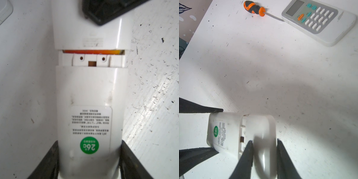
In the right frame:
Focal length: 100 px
<question>Question for the scene: gripper goes 0.3 m ahead in its facing direction — is the grey-keyed remote seen at (319,21) still beyond it? True or false?</question>
<answer>false</answer>
<question>Which way, and how far, should the hand shift sideways to be centered on the grey-keyed remote seen at (319,21), in m? Leave out the unit. Positive means right.</question>
<answer>0.099</answer>
